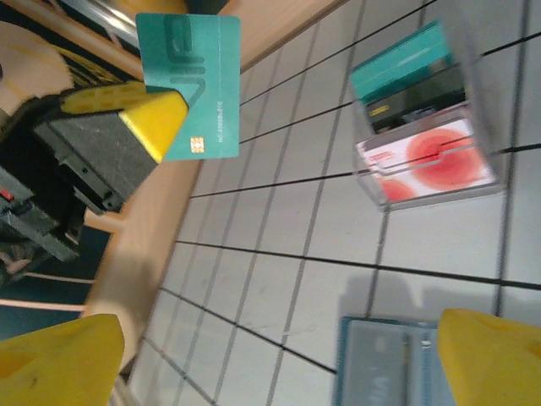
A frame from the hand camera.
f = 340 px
1. How far forward along the tool axis does the teal card at column 190, row 85 sit relative to the gripper's fingertips?
13.4 cm
2. Is the pale card at column 431, row 161 at a distance of less than 30 cm from the tips of the gripper fingers? Return a boolean.
true
3. How far must the arm move sideways so the gripper is aligned with the teal card at column 190, row 85?
left: 4.8 cm
4. Identify whether the end effector should move up or down in the wrist image to point at the teal card at column 190, row 85.
up
